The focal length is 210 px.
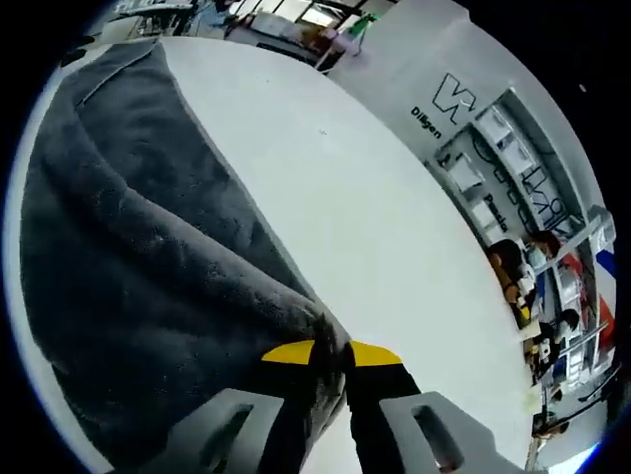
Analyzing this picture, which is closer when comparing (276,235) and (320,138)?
(276,235)

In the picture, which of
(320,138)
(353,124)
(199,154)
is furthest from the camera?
(353,124)

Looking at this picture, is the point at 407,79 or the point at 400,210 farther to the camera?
the point at 407,79

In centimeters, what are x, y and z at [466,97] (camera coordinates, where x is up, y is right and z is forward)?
(157.4, 162.3, 149.5)

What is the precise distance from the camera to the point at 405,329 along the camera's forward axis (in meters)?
0.17

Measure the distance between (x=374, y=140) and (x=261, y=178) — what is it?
39.8 centimetres

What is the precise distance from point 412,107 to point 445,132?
18.82 inches

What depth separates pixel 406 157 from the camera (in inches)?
23.27

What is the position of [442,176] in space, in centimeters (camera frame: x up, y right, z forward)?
(54.1, 109.6, 155.3)

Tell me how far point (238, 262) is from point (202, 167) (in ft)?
0.28

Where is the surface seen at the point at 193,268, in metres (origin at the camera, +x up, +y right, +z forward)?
(-0.015, -0.061, 0.092)

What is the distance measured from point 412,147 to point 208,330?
2.60 m

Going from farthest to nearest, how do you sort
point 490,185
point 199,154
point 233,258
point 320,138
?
point 490,185 → point 320,138 → point 199,154 → point 233,258

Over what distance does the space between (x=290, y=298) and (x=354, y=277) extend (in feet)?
0.24

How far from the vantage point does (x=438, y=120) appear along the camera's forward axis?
182.0 cm

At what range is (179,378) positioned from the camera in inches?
2.43

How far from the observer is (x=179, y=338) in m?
0.07

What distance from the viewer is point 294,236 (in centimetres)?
16.1

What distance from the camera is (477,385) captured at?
18.6cm

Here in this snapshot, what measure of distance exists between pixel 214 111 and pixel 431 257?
1.165ft

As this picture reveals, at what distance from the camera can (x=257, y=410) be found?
0.164ft

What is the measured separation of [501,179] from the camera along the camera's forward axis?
5.231 ft

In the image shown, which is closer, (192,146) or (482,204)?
(192,146)
